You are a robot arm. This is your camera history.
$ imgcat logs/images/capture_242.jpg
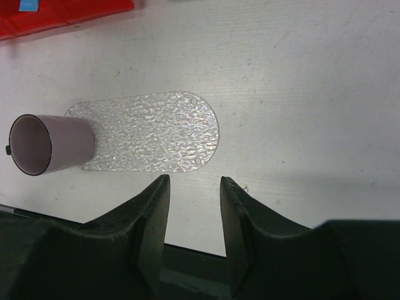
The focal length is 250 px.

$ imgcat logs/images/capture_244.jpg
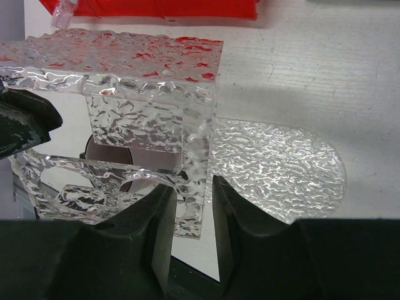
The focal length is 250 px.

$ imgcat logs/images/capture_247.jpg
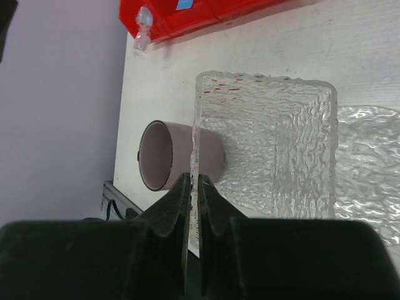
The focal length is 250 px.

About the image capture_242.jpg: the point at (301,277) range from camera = 1.7 inches
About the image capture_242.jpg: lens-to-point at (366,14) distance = 10.3 inches
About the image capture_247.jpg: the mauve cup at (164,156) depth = 14.1 inches
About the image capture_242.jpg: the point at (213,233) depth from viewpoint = 14.1 inches
